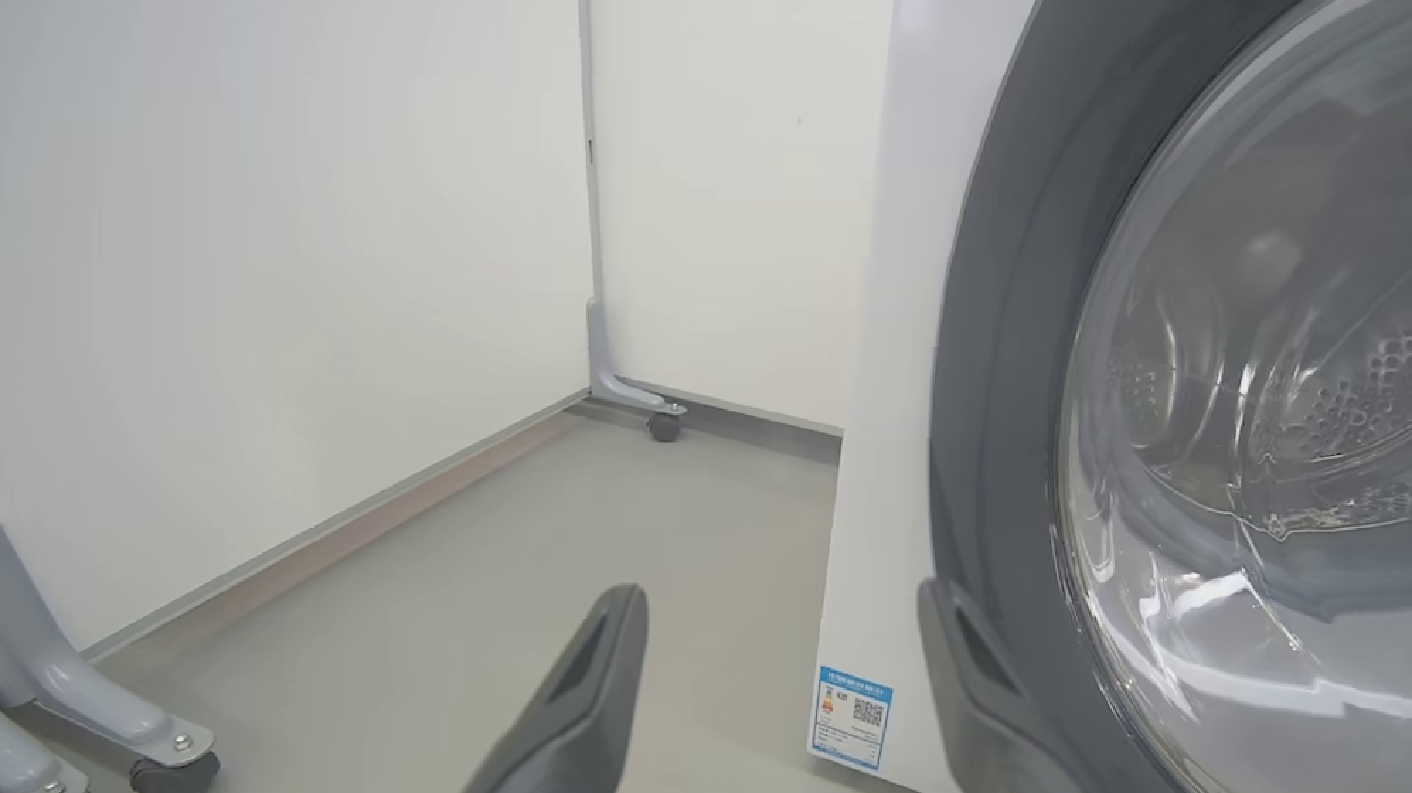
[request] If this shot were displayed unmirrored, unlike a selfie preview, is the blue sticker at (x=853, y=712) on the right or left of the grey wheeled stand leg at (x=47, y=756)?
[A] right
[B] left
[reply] [A] right
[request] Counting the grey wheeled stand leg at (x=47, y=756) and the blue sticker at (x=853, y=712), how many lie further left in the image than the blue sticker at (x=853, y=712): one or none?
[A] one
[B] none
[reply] [A] one
